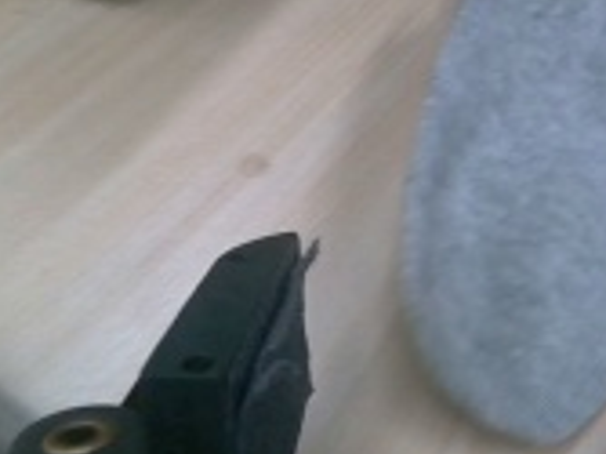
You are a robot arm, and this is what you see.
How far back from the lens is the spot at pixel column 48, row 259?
14.9 centimeters.
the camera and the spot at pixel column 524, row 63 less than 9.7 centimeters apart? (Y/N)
N.
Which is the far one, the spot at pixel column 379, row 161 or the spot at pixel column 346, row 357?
The spot at pixel column 379, row 161.
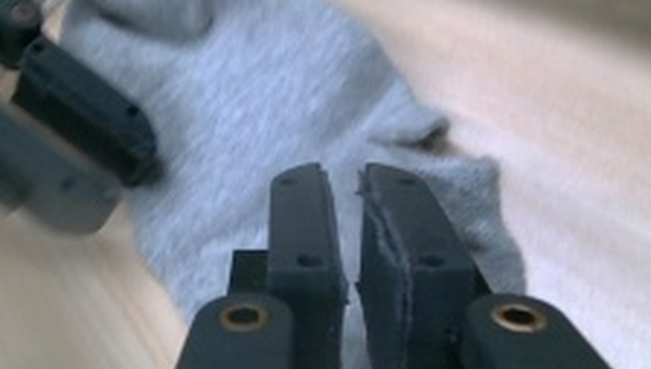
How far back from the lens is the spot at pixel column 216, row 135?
16.4 centimeters.
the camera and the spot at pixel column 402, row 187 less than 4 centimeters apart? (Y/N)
N.
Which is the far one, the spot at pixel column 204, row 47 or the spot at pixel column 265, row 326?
The spot at pixel column 204, row 47.
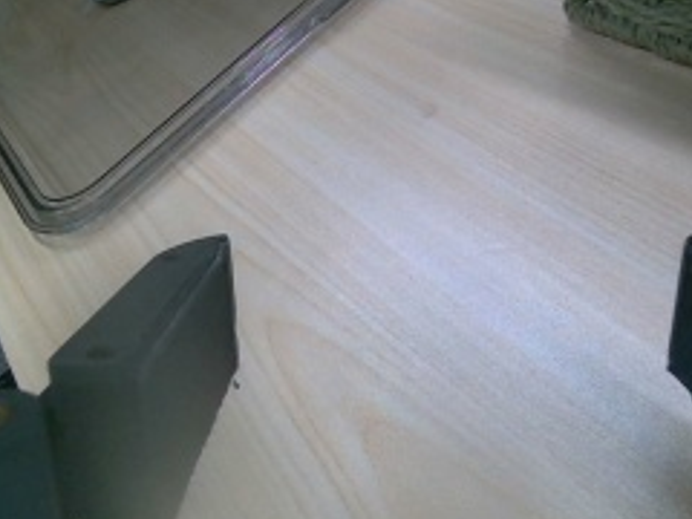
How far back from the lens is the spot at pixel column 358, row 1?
24.1 centimeters.
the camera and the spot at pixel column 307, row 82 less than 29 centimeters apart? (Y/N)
Y.
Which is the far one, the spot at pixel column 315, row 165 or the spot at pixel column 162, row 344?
The spot at pixel column 315, row 165.
